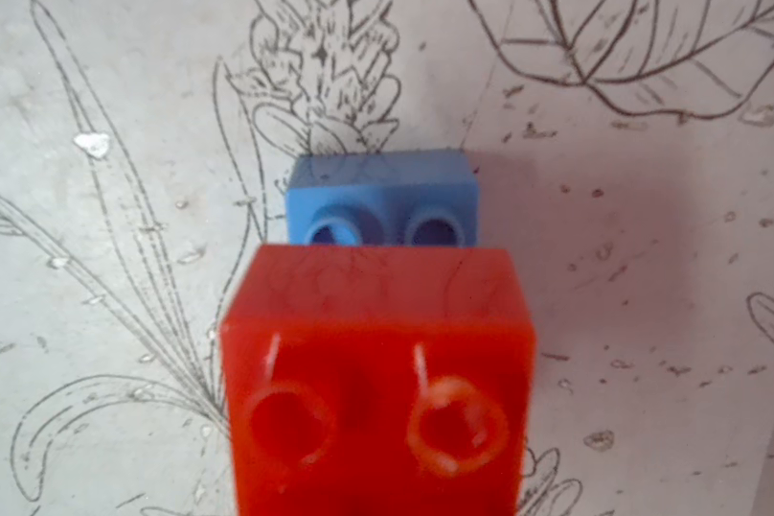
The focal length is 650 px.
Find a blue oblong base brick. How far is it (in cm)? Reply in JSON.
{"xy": [382, 198], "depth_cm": 10.6}
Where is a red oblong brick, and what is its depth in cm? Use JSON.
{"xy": [377, 457], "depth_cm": 6.7}
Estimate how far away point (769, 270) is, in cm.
13.1
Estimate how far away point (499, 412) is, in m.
0.063
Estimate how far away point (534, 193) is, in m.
0.125
